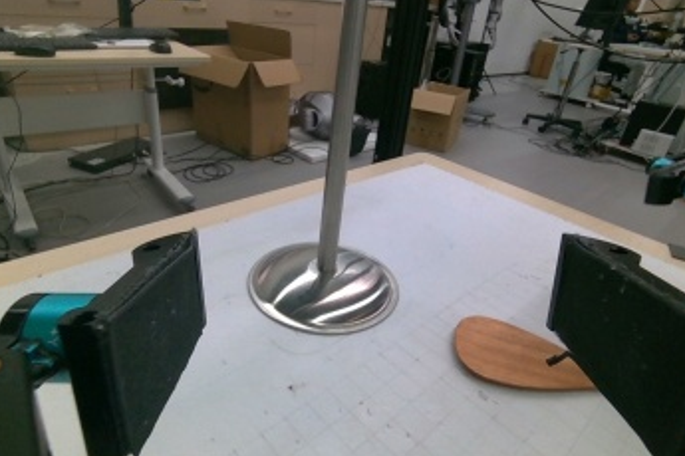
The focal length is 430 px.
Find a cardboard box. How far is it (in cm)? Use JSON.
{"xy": [251, 72], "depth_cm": 216.9}
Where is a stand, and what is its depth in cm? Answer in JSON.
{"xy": [550, 119], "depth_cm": 357.8}
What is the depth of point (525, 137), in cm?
341.6
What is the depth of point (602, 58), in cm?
389.7
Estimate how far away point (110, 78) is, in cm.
205.0
